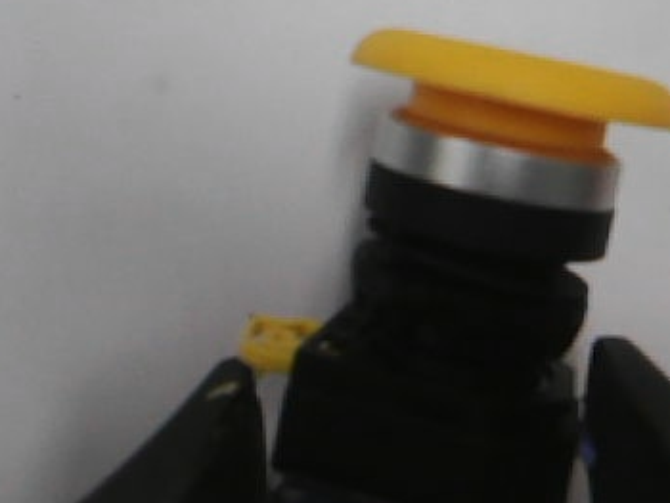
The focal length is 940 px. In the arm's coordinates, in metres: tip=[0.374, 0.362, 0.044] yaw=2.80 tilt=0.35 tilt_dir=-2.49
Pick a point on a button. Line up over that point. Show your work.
Button: pixel (481, 245)
Going straight down, the gripper lands at: (440, 423)
Offset right in the picture ≈ 0.002 m
Offset up in the picture ≈ 0.024 m
Picture right, in the arm's axes = (cos(yaw), sin(yaw)) = (cos(2.80), sin(2.80)) = (-0.942, 0.335)
Picture up, in the arm's axes = (-sin(yaw), cos(yaw)) = (-0.335, -0.942)
Move = offset right × picture right + offset up × picture up = 0.002 × (-0.942, 0.335) + 0.024 × (-0.335, -0.942) = (-0.010, -0.022) m
New position = tip + move = (0.374, 0.362) + (-0.010, -0.022) = (0.364, 0.340) m
Distance to move = √((-0.010)² + (-0.022)²) = 0.024 m
Lined up before moving (within 0.02 m)? 0.024 ≥ 0.02, so no
